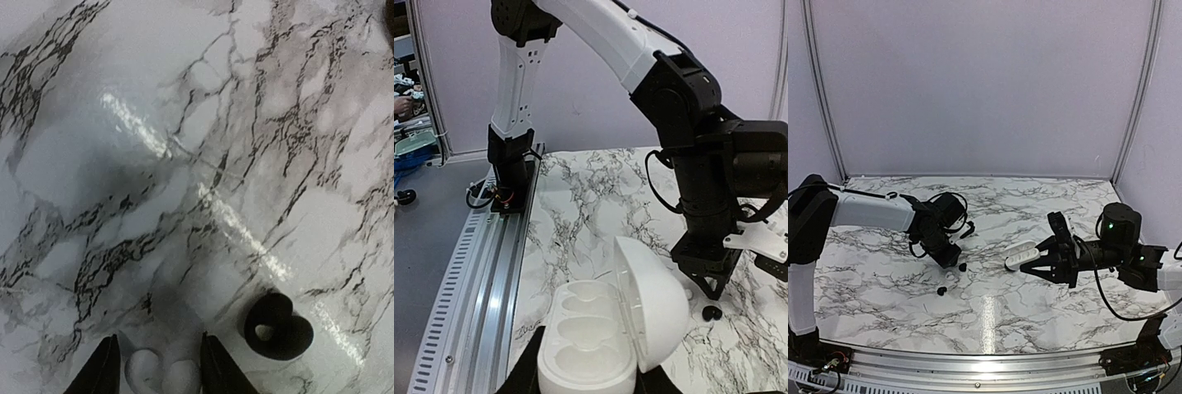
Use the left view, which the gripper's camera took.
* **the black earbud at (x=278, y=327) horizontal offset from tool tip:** 4 cm to the right.
